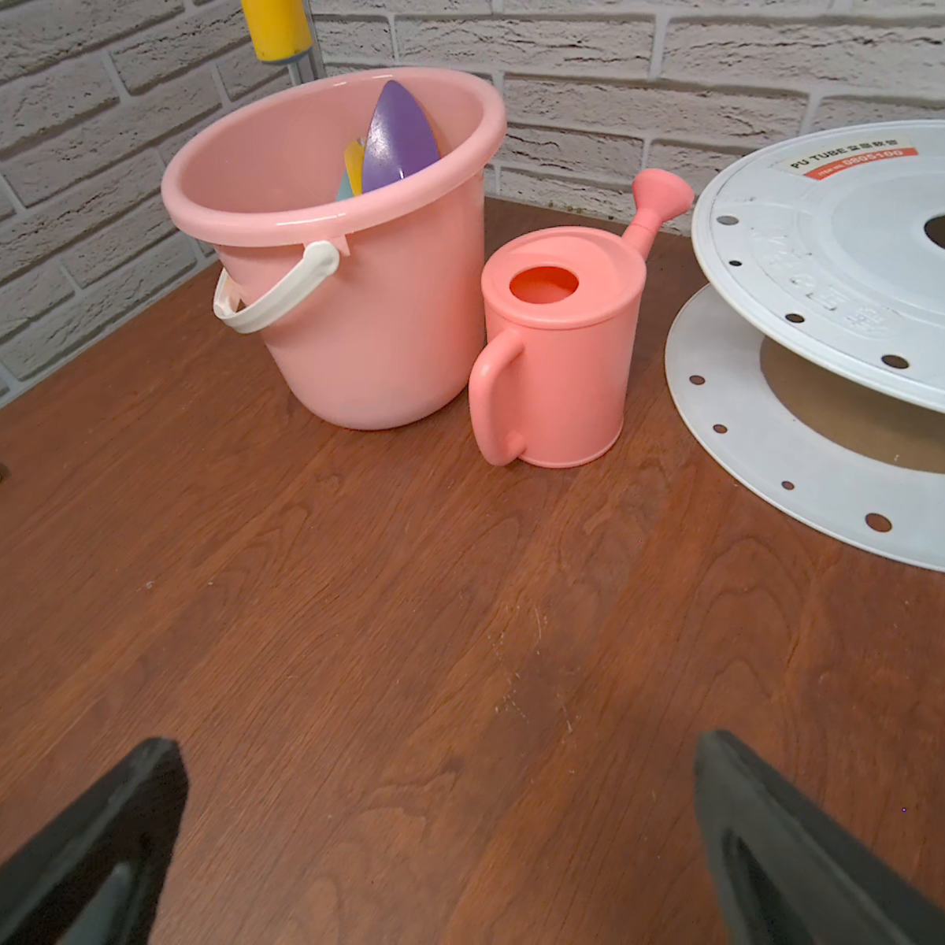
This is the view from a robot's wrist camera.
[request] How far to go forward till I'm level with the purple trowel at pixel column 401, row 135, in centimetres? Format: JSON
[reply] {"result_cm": 34.5}
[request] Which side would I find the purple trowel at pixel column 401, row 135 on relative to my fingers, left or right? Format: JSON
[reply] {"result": "left"}
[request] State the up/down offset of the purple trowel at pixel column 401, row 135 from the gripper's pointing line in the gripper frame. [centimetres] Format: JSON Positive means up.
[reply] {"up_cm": 11.4}
